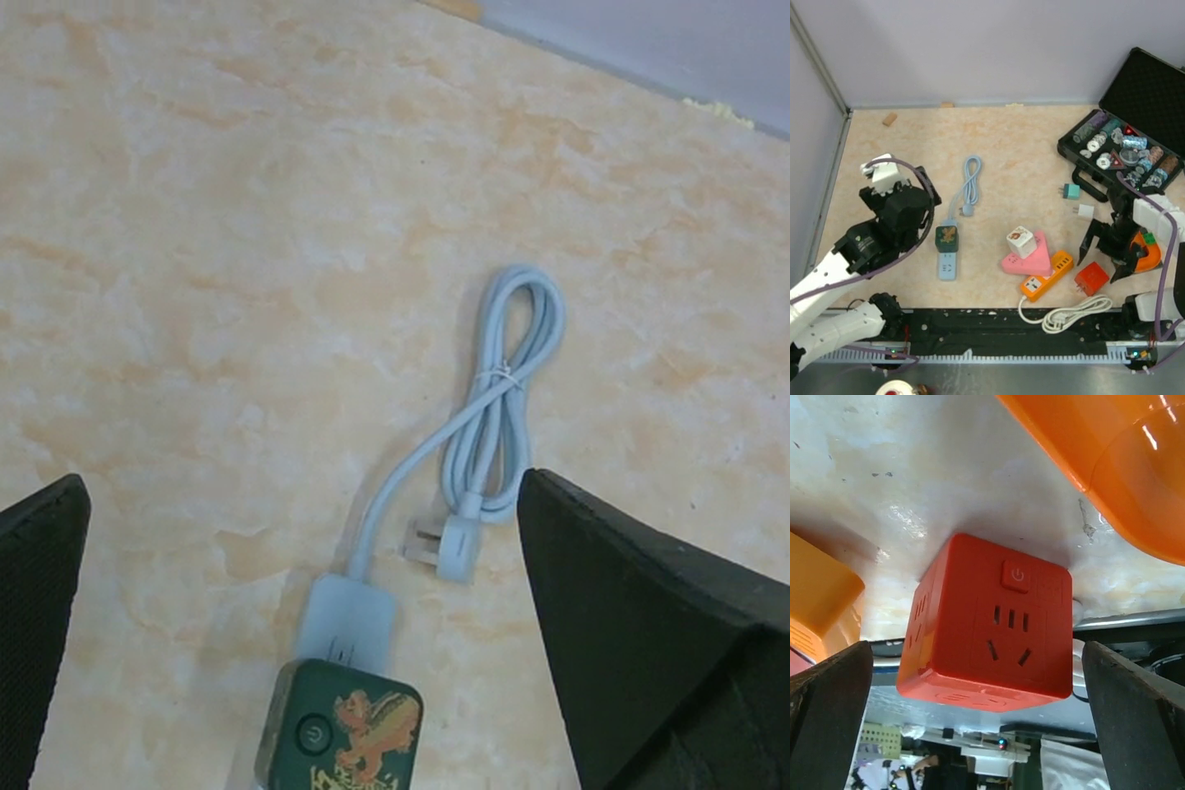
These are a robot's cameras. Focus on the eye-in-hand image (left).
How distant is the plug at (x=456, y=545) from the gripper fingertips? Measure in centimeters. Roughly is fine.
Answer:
25 centimeters.
